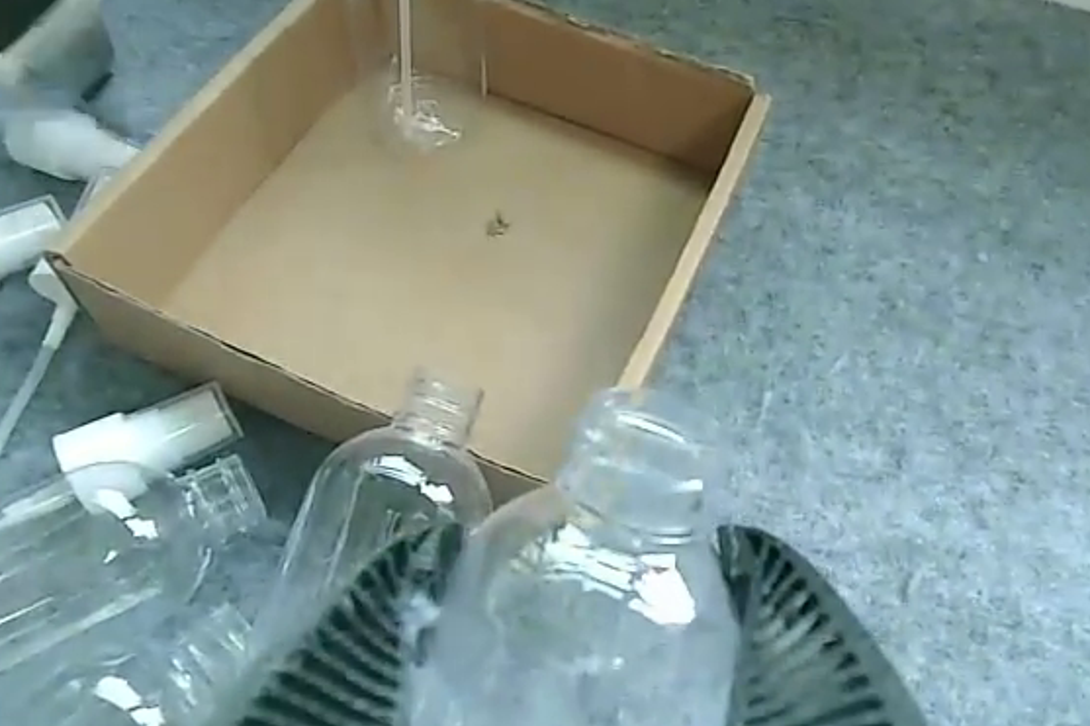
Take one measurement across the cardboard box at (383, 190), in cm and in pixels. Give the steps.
True size: about 15.4 cm
Endpoints: (188, 104), (673, 319)
Size in pixels = sqrt((673 - 188)^2 + (319 - 104)^2) = 531 px
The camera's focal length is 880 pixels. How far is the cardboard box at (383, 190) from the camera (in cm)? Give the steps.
Distance from the camera = focal length * true size / size in pixels = 880 * 15.4 / 531 = 25.5 cm
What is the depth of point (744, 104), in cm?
28.9
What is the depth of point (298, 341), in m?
0.264
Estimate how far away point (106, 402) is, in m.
0.250
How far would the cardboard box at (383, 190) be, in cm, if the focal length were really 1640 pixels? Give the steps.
Distance from the camera = focal length * true size / size in pixels = 1640 * 15.4 / 531 = 47.6 cm
